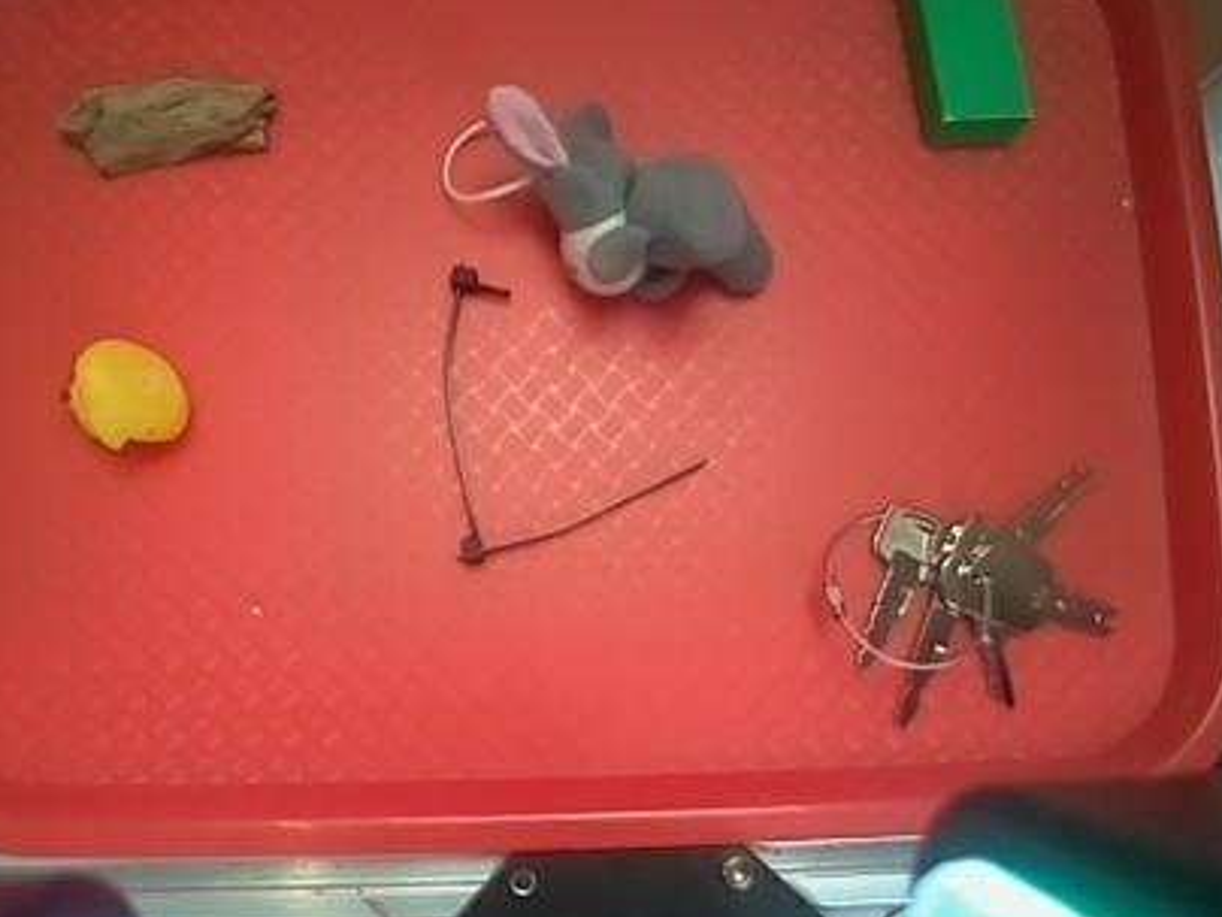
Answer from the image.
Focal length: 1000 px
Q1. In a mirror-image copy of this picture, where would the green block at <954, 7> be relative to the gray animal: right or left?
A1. left

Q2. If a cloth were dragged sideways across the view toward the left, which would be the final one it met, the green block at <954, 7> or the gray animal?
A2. the gray animal

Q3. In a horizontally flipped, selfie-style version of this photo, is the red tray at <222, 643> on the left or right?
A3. right

